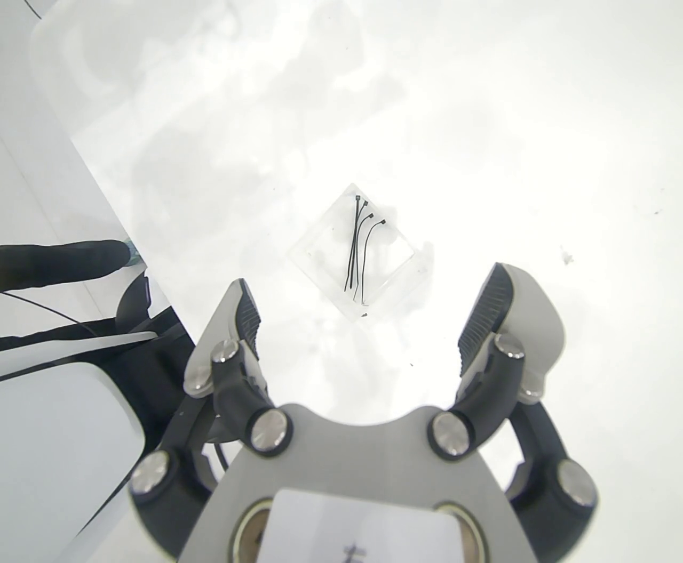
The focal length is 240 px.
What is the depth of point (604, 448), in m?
0.237
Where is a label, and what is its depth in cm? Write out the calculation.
Pixel: (309, 527)
Opposite edges: (266, 525), (459, 525)
Apparent size = 459 - 266 = 193 px
Physical size ~ 3.5 cm
Depth = focal length * physical size / apparent size = 240 * 3.5 / 193 = 4.4 cm
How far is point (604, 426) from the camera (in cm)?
23.5
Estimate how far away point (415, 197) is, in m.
0.241
